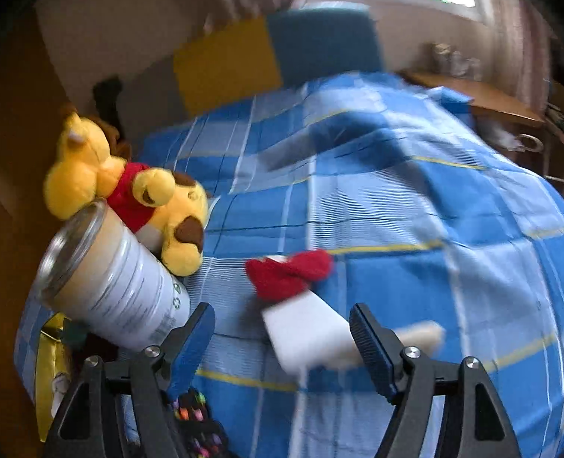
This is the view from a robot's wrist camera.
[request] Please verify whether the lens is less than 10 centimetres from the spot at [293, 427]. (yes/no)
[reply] no
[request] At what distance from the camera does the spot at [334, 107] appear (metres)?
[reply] about 0.428 metres
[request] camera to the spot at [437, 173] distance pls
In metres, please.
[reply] about 0.289 metres
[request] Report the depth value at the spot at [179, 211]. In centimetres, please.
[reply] about 26.9 centimetres
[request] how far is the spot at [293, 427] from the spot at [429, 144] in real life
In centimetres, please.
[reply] about 44.3 centimetres
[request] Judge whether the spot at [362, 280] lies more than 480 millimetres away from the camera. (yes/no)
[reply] no
